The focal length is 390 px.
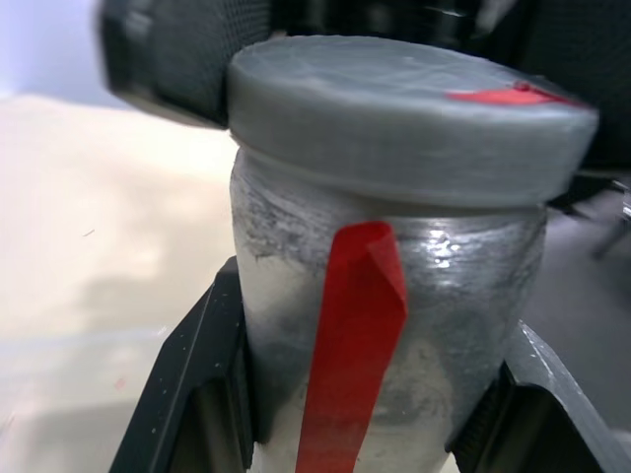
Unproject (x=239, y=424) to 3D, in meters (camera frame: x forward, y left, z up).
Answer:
(0.063, 0.012, -0.030)

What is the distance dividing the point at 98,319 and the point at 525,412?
29.9 cm

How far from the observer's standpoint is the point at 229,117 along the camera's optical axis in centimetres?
5.8

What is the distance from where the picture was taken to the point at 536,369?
61 millimetres

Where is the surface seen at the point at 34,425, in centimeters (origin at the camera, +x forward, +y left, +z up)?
(21.7, 15.9, -10.6)

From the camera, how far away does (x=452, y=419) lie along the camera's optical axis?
62 millimetres

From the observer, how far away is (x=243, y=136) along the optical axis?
0.06 metres

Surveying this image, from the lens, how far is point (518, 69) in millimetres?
70

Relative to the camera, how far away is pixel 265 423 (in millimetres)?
68

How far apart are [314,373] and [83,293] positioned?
312 mm

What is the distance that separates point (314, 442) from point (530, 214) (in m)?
0.05

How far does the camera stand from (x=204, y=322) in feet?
0.21

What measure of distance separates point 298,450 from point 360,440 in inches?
0.43

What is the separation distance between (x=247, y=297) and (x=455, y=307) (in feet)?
0.10

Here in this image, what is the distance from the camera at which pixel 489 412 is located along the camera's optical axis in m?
0.06

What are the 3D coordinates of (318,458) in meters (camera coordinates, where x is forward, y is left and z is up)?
(0.064, -0.001, -0.036)

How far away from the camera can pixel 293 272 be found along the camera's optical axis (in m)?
0.06

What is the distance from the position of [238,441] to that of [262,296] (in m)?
0.03
